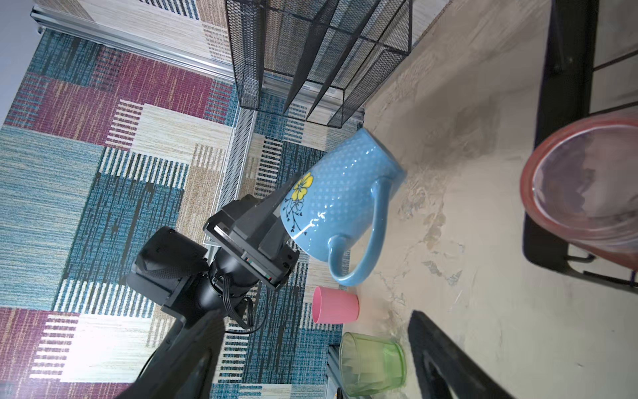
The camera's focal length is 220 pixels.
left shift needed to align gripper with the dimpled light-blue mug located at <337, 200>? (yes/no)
No
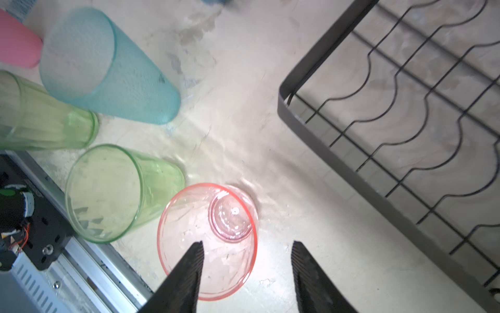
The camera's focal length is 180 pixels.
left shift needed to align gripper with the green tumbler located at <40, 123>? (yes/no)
Yes
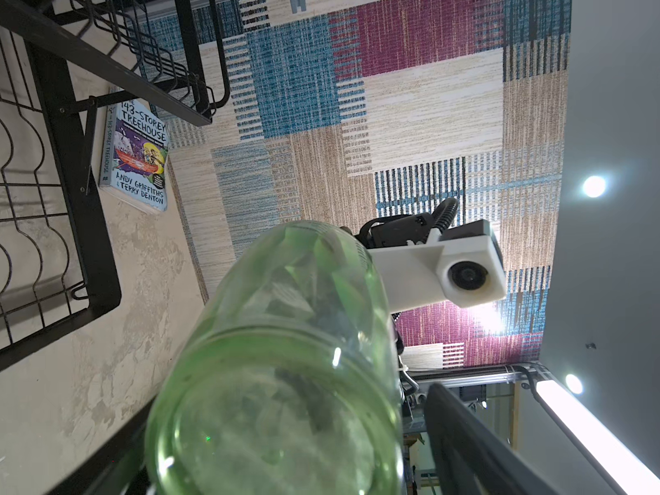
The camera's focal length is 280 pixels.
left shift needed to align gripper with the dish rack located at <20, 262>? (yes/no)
Yes
